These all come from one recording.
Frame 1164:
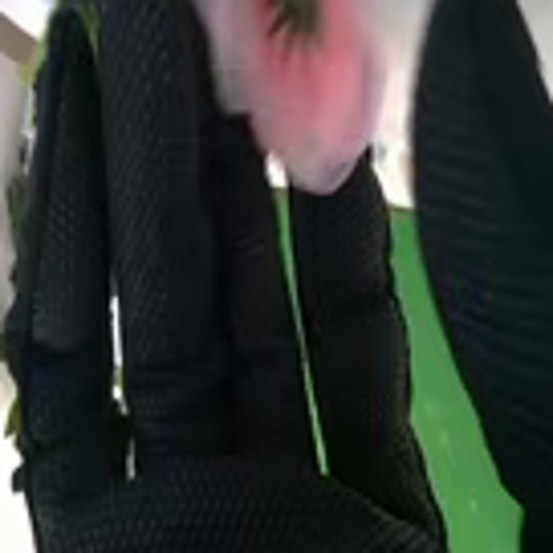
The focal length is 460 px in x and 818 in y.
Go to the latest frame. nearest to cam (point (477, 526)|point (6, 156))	Point (477, 526)
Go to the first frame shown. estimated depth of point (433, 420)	4.0 feet
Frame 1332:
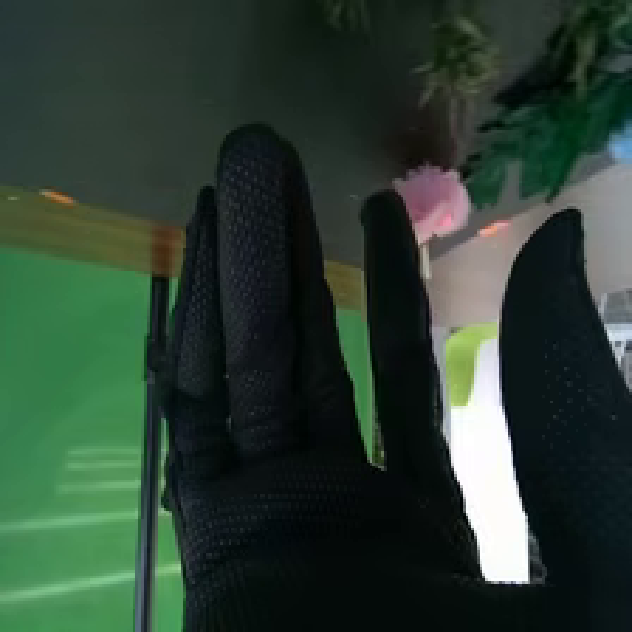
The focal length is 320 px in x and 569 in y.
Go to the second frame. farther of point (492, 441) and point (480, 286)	Point (492, 441)
